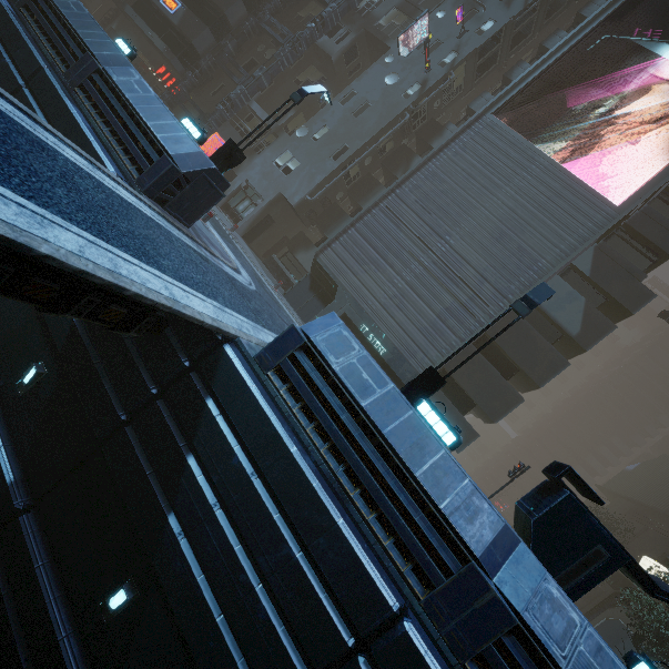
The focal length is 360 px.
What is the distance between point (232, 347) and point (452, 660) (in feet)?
22.1

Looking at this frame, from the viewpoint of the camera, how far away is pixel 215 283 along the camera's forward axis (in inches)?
382

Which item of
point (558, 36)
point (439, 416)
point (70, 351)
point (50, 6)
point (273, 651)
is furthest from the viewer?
point (558, 36)

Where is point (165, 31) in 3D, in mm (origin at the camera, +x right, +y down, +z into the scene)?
(-12428, -22332, 26381)

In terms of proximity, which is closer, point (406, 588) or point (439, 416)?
point (406, 588)

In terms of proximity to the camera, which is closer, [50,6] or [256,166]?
[50,6]

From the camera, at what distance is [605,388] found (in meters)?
70.0

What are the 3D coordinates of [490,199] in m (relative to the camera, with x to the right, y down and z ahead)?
(8.10, -7.01, 18.27)

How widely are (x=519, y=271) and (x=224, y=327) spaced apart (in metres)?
15.1

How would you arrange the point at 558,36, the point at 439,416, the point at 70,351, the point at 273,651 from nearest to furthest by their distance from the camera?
the point at 273,651 < the point at 439,416 < the point at 70,351 < the point at 558,36

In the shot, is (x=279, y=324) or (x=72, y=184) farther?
(x=279, y=324)

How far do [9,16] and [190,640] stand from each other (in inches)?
801

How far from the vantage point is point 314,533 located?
625 cm

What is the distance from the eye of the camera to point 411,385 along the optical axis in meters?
9.10

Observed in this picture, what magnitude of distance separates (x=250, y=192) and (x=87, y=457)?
20.8 metres

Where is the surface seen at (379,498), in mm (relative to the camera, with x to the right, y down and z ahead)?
(837, 3020, 6516)

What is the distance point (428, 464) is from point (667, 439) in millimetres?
93950

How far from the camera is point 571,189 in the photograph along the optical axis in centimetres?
1732

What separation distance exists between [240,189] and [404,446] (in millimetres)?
23423

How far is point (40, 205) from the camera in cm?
473

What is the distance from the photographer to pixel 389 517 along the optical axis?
6400mm

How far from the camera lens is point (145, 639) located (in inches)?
269

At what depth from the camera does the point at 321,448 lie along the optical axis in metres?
7.00
